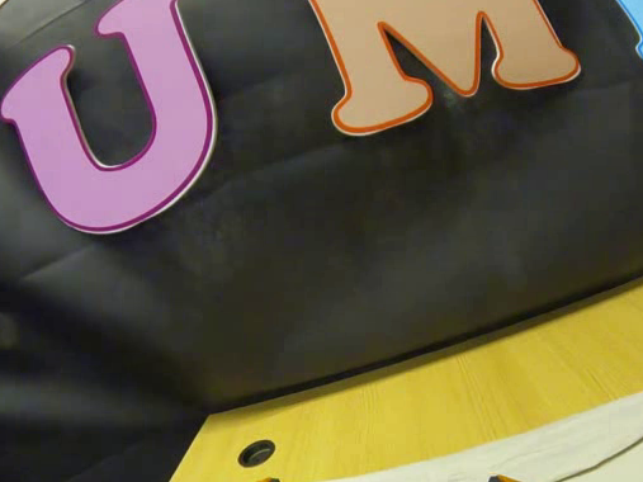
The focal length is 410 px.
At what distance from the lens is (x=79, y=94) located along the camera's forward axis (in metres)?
0.376

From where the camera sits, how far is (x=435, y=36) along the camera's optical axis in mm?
375

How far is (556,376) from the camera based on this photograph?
345mm

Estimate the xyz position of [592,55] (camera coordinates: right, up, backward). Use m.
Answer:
(0.313, 0.285, -0.373)

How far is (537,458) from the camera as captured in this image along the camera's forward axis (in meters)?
0.243

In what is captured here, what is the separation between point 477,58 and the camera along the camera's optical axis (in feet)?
1.247

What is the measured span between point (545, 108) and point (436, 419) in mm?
410

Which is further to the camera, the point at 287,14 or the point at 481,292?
the point at 481,292

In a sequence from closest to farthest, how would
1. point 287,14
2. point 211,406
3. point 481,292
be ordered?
point 287,14 → point 481,292 → point 211,406

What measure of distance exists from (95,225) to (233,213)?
167 millimetres

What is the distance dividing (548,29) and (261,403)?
68.7cm

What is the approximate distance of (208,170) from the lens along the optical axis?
40.3 cm

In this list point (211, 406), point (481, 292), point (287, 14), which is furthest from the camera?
point (211, 406)

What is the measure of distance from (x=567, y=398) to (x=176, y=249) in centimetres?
44.0

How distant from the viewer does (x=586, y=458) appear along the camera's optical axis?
0.711 ft

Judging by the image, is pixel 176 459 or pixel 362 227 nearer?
pixel 362 227

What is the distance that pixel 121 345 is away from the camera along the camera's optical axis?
471mm

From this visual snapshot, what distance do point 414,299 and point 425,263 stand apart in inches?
2.07

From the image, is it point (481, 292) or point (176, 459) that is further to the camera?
point (176, 459)

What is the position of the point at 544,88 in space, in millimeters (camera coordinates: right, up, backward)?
(240, 212, -386)

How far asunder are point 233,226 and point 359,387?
279mm

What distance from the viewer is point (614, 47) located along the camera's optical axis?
1.209 feet

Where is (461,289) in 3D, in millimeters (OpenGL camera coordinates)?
(163, -62, -451)
